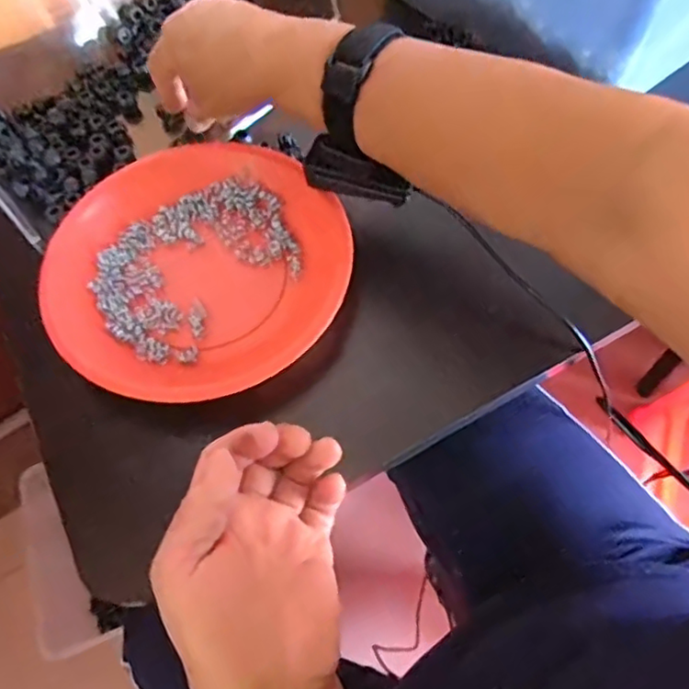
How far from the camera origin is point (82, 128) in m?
0.472

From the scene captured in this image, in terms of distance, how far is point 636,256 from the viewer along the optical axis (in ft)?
0.844

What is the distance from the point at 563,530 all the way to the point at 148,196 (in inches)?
16.16

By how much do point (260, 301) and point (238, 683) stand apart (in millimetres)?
232

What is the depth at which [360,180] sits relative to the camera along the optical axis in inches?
14.85

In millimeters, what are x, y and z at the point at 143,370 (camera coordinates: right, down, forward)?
(-123, 16, 371)

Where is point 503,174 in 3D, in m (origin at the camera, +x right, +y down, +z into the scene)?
(0.078, -0.083, 0.295)

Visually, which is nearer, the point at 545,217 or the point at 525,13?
the point at 545,217

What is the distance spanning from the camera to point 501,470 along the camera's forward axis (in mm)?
517

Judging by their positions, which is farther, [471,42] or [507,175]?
[471,42]

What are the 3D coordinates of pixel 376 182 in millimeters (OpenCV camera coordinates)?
(20, -100, 375)

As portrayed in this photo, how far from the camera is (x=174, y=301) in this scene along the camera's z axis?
400 millimetres

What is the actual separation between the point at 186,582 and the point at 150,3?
47.7cm

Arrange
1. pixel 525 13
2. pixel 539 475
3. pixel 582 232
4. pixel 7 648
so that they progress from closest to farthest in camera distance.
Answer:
1. pixel 582 232
2. pixel 525 13
3. pixel 539 475
4. pixel 7 648

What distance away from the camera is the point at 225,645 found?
240 millimetres

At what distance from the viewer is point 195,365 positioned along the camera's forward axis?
0.381 meters

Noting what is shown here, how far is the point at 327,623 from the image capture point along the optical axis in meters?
0.279

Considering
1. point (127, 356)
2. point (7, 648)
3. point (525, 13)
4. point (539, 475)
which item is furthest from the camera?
point (7, 648)

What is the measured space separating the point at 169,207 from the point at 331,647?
0.308 m

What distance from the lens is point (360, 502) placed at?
115.3 cm

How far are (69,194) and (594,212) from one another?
35.4 centimetres

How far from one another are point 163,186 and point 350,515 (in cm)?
84.7
